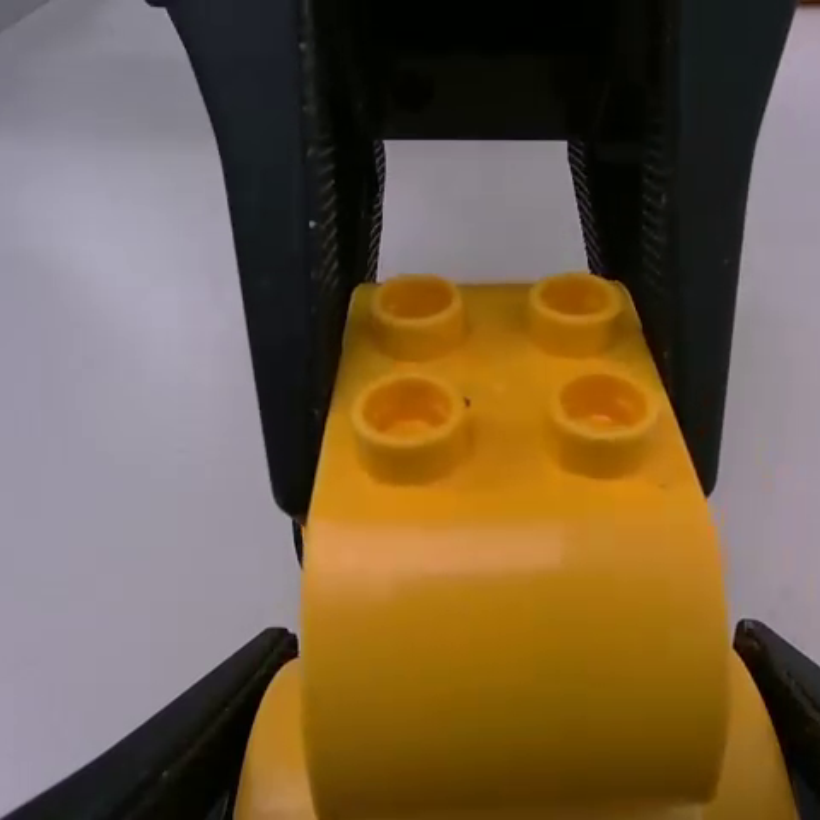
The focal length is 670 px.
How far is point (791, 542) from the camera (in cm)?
12.3
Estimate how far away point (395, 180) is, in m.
0.22
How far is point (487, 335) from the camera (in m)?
0.07
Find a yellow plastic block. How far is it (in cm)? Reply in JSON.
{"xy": [515, 648], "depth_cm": 5.2}
